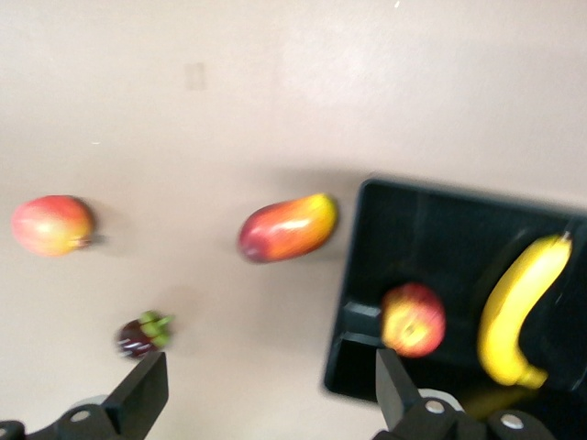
| the banana at (541, 263) distance from fingertips | 33.1 cm |
| fingertips to the oblong red-and-yellow mango-like fruit at (288, 229) | 22.3 cm |
| fingertips to the apple at (413, 311) | 25.4 cm |
